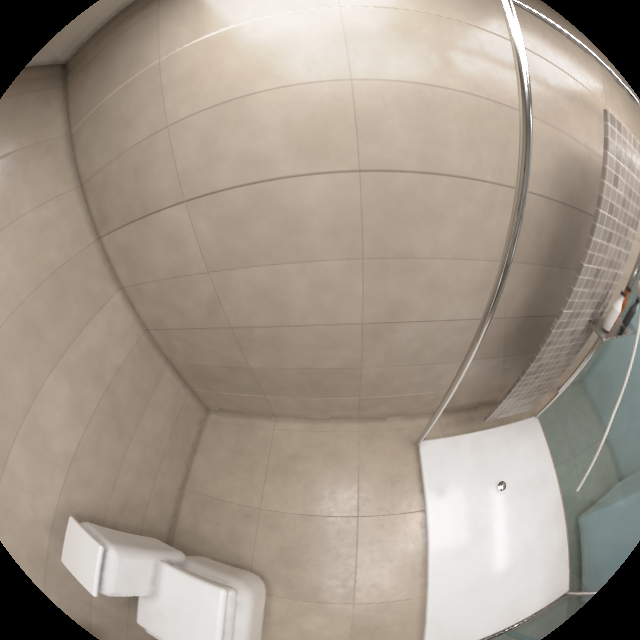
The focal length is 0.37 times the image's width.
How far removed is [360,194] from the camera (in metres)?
0.64

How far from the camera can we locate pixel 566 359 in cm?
69.7

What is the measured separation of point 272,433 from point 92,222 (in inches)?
67.43

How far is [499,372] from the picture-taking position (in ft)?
3.82

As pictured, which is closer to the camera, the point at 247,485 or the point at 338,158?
the point at 338,158

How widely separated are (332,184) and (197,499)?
1.91m

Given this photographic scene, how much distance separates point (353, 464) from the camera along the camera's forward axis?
1296 mm

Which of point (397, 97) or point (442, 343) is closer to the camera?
point (397, 97)

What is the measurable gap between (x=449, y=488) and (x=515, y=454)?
0.58 m

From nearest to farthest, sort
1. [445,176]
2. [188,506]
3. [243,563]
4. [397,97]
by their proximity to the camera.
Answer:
[397,97]
[445,176]
[243,563]
[188,506]

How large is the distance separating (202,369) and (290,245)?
998 mm

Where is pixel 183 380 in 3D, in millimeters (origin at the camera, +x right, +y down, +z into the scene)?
(-969, 430, 1433)

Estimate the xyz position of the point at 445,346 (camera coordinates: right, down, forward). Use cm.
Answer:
(61.8, 13.1, 103.7)

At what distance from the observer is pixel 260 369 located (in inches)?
48.89

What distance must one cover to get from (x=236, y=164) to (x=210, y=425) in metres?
1.76

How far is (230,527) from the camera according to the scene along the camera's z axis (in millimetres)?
980

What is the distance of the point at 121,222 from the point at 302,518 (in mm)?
1808

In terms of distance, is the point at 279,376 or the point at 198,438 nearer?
the point at 279,376

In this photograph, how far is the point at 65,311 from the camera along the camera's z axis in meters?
0.58

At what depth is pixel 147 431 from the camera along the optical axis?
101.5 cm

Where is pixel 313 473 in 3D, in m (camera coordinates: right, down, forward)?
(-0.041, 0.979, 1.274)

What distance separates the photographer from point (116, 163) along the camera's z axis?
523 millimetres

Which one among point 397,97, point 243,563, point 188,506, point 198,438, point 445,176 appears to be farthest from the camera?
point 198,438
